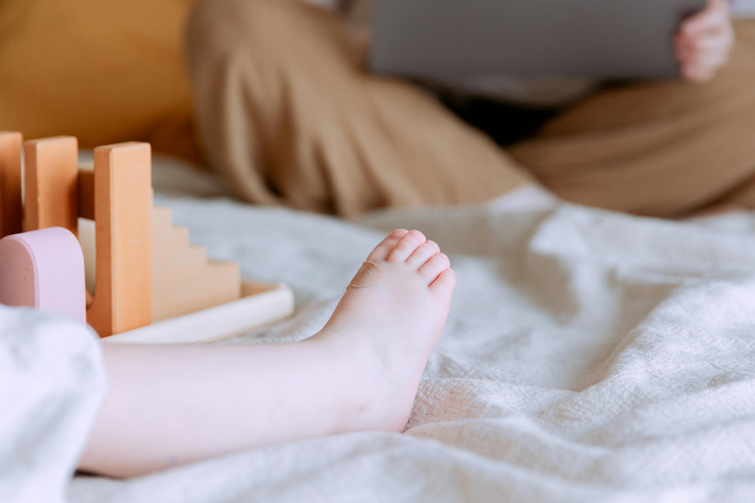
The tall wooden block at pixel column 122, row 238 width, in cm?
3.6
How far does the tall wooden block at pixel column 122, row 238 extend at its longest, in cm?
12.5
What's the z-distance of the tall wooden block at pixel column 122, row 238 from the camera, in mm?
672
